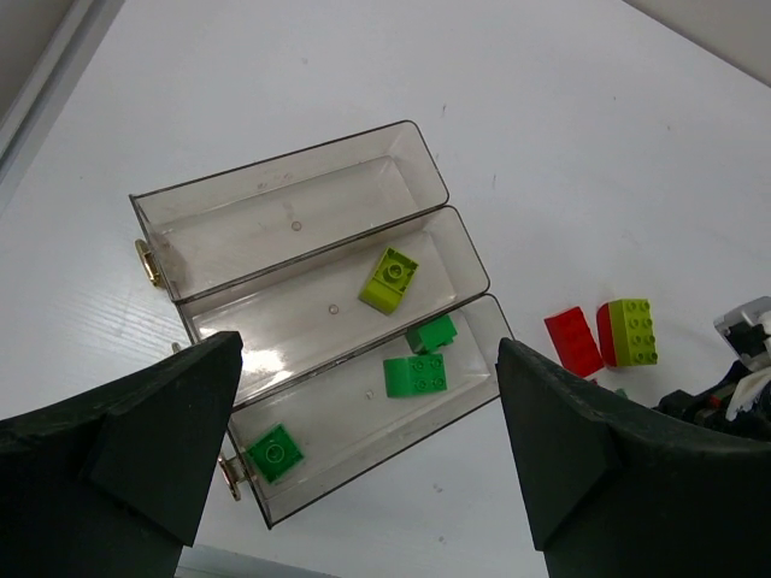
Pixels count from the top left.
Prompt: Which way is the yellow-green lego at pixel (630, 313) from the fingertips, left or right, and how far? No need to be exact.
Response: 9 inches right.

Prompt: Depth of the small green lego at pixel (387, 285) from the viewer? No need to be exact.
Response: The camera is 16 inches from the small green lego at pixel (387, 285).

